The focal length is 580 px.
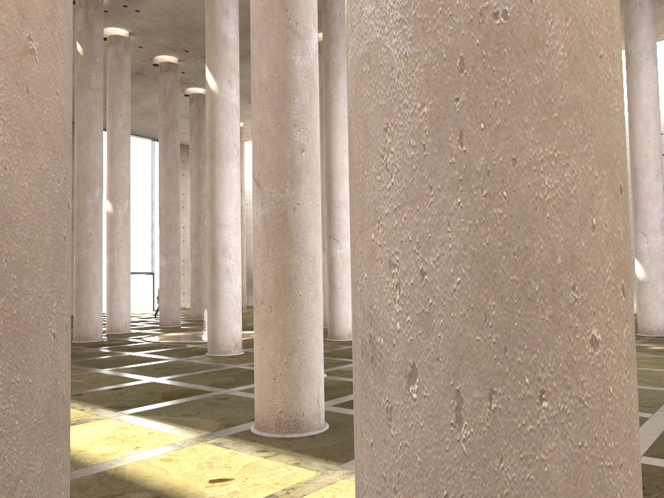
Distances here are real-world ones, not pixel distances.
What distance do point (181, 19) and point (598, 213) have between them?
2029 centimetres

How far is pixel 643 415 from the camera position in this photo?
6836mm

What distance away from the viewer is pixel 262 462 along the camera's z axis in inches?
210

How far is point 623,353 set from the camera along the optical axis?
1.43m

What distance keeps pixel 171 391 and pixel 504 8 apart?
8531 millimetres

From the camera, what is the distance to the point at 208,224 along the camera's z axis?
13.4 metres

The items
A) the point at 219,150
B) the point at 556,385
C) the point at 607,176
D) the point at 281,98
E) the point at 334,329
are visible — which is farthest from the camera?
the point at 334,329

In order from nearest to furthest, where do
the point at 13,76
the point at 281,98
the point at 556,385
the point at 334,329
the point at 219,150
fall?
1. the point at 556,385
2. the point at 13,76
3. the point at 281,98
4. the point at 219,150
5. the point at 334,329

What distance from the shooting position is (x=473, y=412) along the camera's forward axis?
1344mm

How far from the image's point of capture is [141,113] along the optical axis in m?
29.8

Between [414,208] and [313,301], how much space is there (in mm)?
5034

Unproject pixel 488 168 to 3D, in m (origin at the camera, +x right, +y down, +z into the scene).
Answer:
(0.37, -0.19, 1.36)

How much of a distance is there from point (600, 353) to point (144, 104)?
1171 inches

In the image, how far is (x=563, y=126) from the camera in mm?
1370

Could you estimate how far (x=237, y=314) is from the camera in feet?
43.7

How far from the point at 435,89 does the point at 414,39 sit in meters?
0.15

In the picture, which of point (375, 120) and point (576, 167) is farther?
point (375, 120)

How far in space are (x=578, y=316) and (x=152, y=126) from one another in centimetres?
3351

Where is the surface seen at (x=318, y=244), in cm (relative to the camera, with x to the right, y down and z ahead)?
(-16, -5, 652)

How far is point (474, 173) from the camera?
1367 mm

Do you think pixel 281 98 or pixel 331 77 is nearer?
pixel 281 98

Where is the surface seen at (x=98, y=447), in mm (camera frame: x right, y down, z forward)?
(-2391, 2039, 5899)

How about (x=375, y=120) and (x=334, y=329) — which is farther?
(x=334, y=329)
